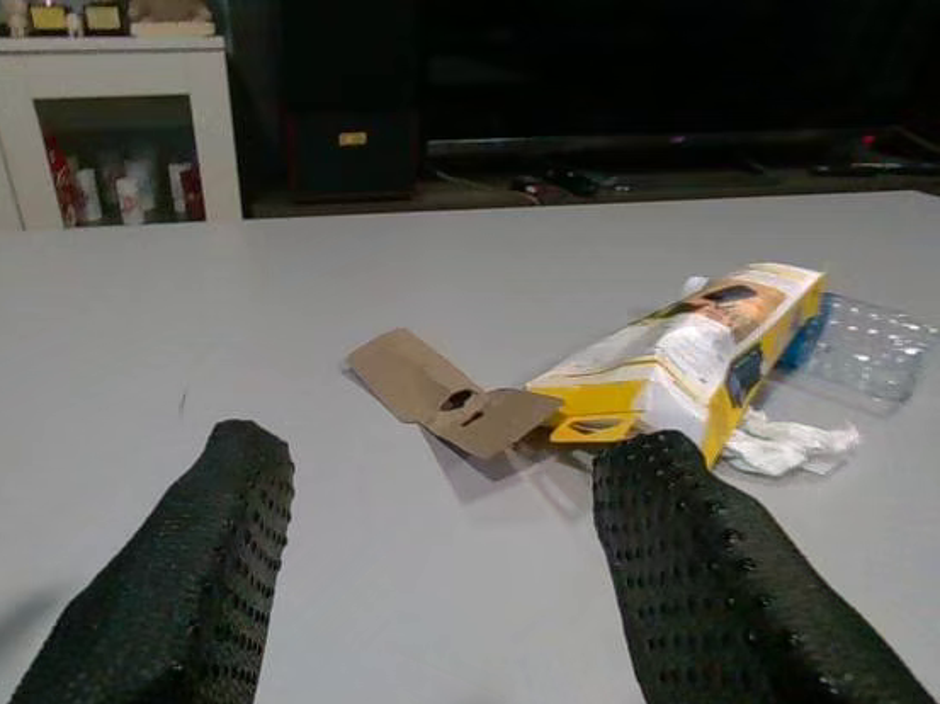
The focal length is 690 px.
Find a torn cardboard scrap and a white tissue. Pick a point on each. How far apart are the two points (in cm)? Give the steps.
Torn cardboard scrap: at (420, 386), depth ≈ 40.4 cm
White tissue: at (764, 446), depth ≈ 34.7 cm
Offset in the image plane ≈ 17.4 cm
Depth offset = 40.4 - 34.7 = 5.7 cm
Distance = √(offset in the image plane² + depth offset²) = √(17.4² + 5.7²) = 18.3 cm
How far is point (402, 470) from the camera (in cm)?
34.8
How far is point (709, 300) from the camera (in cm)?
37.3
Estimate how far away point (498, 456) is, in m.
0.360
